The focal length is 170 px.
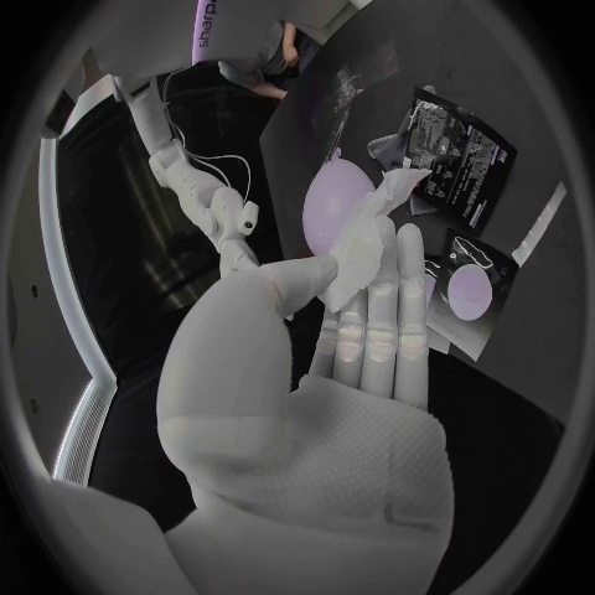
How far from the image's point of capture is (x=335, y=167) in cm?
25.8

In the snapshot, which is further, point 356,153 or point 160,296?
point 160,296

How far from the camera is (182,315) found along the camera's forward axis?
1073mm

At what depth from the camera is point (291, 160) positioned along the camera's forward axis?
510mm

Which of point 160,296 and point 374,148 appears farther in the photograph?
point 160,296

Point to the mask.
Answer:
(370, 239)

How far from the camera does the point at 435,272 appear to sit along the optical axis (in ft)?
0.82

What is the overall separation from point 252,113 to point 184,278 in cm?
113.4

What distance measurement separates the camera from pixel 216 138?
0.92 metres

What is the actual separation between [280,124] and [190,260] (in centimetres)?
93.0

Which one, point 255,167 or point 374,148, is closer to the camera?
point 374,148

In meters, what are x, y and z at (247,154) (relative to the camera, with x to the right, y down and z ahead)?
(-0.397, -0.874, 1.055)

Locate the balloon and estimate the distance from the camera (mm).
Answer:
(332, 205), 252 mm

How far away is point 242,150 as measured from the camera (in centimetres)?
103.5

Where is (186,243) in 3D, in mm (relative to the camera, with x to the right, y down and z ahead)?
(-781, -306, 980)

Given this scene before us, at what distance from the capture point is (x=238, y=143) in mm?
1006

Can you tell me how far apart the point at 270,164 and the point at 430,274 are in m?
0.68

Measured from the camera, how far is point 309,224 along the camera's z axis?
29.4cm

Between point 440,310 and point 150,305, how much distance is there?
149.4cm
